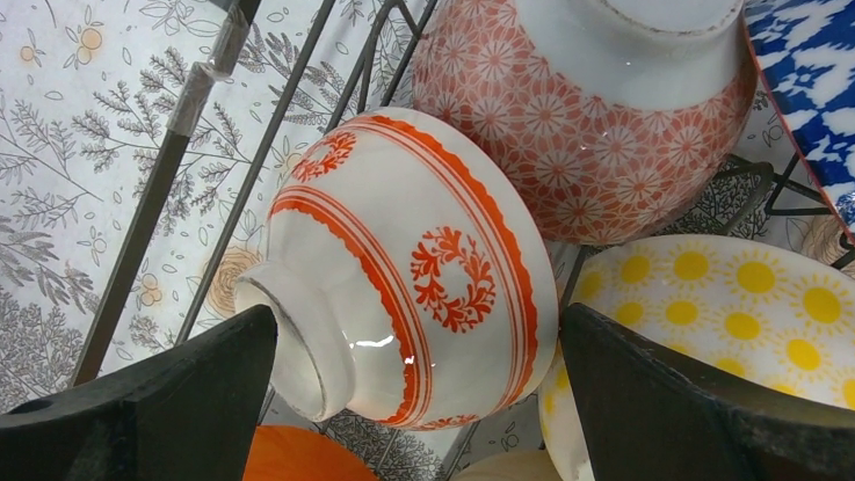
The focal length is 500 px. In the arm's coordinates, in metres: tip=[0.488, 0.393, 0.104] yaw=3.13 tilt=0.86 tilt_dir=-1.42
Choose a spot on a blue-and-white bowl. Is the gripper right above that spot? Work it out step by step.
Blue-and-white bowl: at (826, 26)
Going straight down, the gripper lands at: (417, 314)
Offset right in the picture ≈ 0.102 m
Offset up in the picture ≈ 0.073 m
Picture right, in the arm's axes = (cos(yaw), sin(yaw)) = (cos(3.13), sin(3.13)) = (-1.000, 0.012)
Picture up, in the arm's axes = (-sin(yaw), cos(yaw)) = (-0.012, -1.000)
Move = offset right · picture right + offset up · picture up = 0.102 · (-1.000, 0.012) + 0.073 · (-0.012, -1.000) = (-0.103, -0.072) m
Goal = tip + move = (0.488, 0.393) + (-0.103, -0.072) = (0.385, 0.321) m
Distance to move = √((-0.103)² + (-0.072)²) = 0.126 m
Lined up (within 0.02 m)? 0.126 ≥ 0.02, so no
